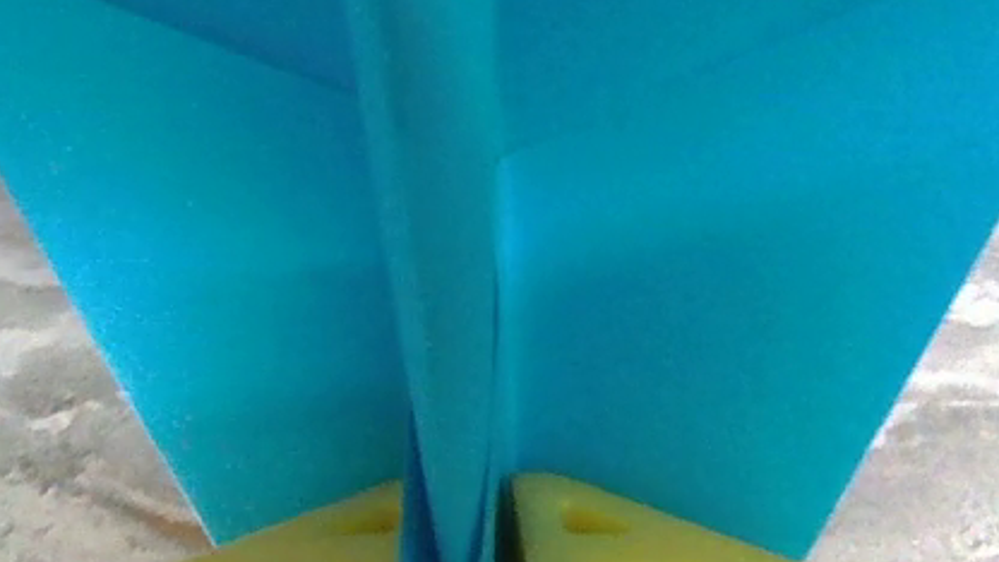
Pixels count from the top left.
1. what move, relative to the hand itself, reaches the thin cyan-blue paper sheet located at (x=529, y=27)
Right: 0.4cm, then up: 5.1cm, then back: 0.2cm.
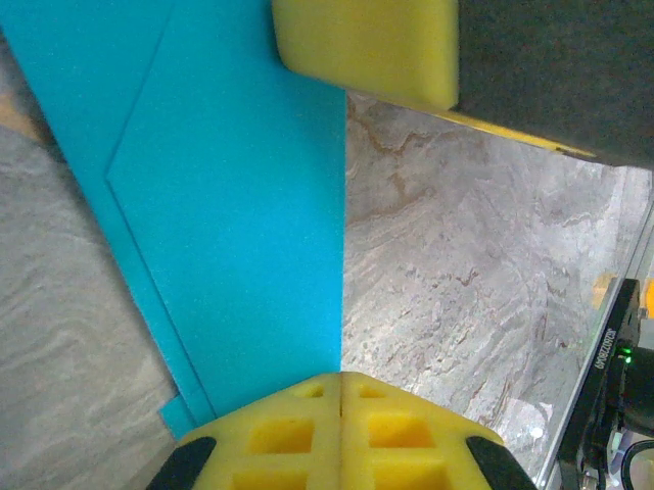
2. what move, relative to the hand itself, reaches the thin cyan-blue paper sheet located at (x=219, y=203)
Left: 2.2cm, then up: 4.7cm, then back: 0.1cm.
